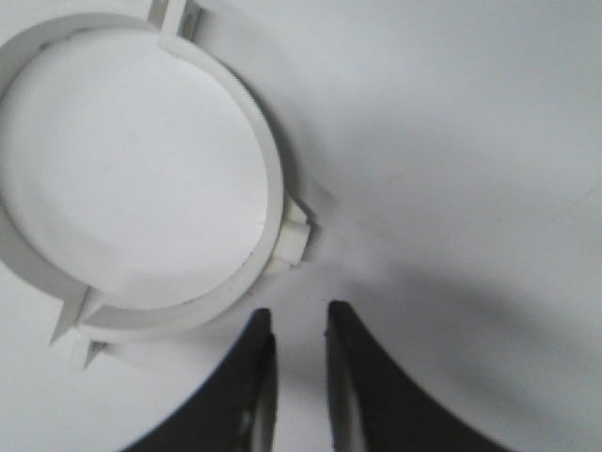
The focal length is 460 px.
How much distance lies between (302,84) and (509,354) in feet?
0.465

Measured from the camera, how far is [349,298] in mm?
194

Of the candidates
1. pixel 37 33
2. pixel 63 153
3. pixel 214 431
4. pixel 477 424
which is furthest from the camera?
pixel 477 424

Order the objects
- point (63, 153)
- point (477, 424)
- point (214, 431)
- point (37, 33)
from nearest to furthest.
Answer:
point (214, 431)
point (37, 33)
point (63, 153)
point (477, 424)

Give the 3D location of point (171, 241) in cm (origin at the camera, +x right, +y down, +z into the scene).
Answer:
(-5.1, 1.1, 18.9)

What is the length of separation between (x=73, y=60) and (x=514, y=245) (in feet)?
0.610

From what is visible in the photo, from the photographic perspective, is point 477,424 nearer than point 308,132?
No

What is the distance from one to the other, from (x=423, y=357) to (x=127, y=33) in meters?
0.174

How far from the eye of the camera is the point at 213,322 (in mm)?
195

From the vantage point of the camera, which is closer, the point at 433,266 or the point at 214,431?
the point at 214,431

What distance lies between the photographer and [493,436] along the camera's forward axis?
0.672 ft

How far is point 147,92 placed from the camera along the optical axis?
178 millimetres

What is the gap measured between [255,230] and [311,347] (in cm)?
5.6

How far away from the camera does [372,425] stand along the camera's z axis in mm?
66

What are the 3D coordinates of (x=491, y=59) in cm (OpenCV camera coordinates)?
(7.4, -5.9, 17.8)

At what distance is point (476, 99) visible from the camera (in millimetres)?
181

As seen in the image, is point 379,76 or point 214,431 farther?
point 379,76

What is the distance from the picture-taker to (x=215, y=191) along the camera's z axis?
0.186 metres

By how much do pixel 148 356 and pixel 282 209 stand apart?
88 mm

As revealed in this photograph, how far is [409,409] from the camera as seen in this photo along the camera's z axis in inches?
2.77

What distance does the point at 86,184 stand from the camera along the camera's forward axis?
0.183 m

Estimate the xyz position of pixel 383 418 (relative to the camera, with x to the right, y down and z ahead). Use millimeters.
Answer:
(12, 30, 68)

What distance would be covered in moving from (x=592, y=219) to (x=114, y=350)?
20.4 cm
